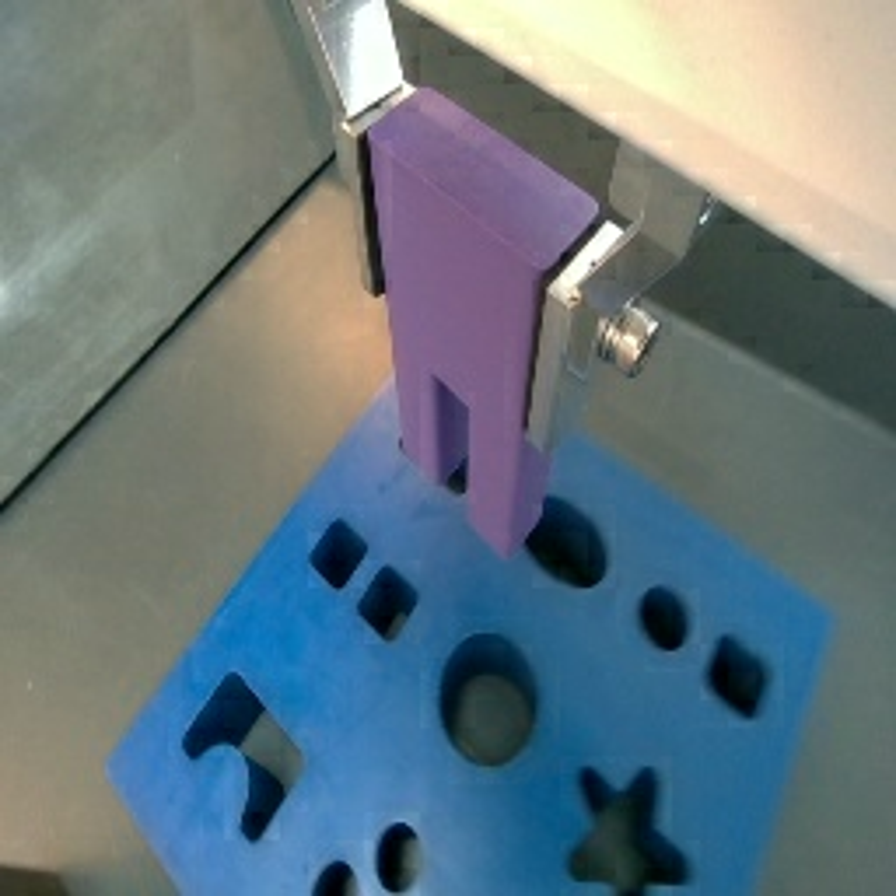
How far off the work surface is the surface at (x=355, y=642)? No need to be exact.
5 cm

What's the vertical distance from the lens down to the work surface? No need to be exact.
29 cm

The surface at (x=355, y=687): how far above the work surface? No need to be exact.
5 cm

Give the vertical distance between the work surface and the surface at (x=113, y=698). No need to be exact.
0 cm

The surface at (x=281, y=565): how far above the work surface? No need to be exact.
5 cm

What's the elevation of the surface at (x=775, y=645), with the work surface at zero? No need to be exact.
5 cm

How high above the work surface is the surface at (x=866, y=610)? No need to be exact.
0 cm

